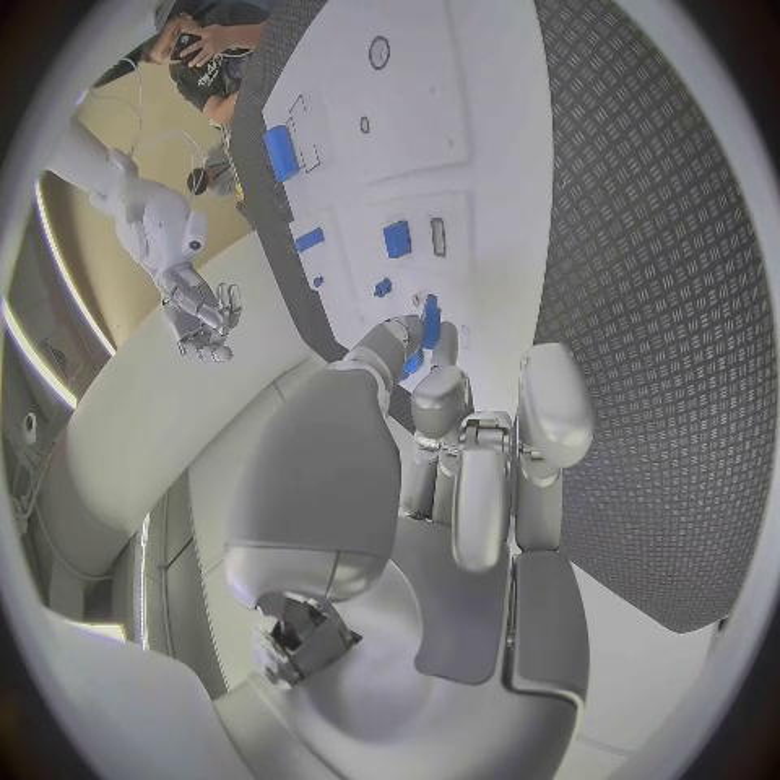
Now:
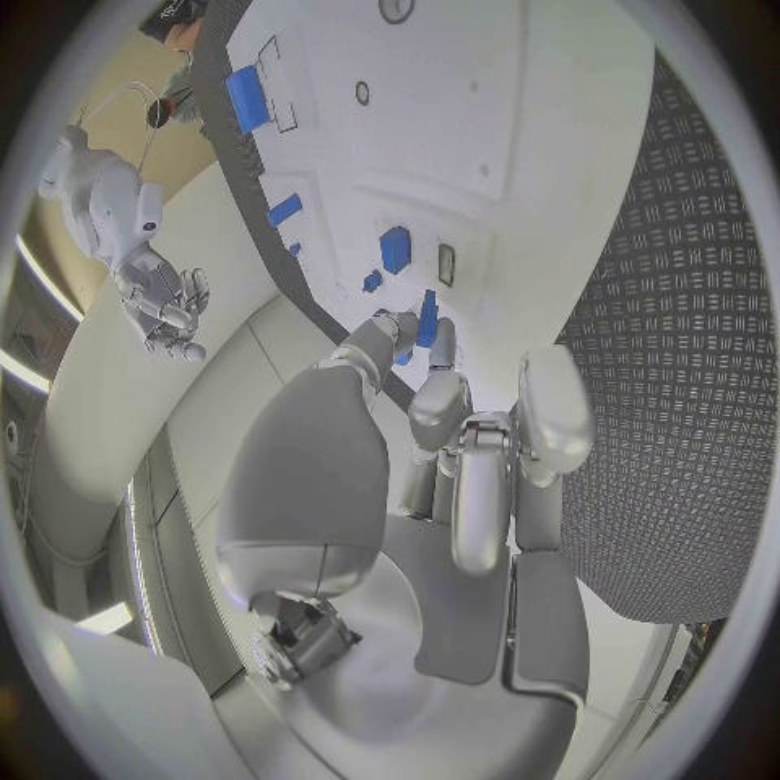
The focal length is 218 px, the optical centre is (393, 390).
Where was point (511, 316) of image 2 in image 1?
[500, 266]
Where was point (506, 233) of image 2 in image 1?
[478, 189]
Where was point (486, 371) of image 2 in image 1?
[492, 343]
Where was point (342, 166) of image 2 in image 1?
[354, 190]
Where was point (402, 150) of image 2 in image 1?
[395, 156]
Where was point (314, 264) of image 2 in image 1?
[334, 297]
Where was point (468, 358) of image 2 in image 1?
[474, 335]
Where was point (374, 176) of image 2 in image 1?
[378, 188]
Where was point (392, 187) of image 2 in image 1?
[392, 192]
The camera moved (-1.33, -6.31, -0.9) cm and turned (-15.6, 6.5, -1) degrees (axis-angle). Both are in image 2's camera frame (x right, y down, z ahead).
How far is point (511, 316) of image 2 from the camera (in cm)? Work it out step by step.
Match in image 1: (500, 266)
Lens distortion: too large to triangulate
Depth by eye ≈ 12.4 cm
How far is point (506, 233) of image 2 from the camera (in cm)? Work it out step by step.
Match in image 1: (478, 189)
Lens distortion: too large to triangulate
Depth by eye ≈ 9.4 cm
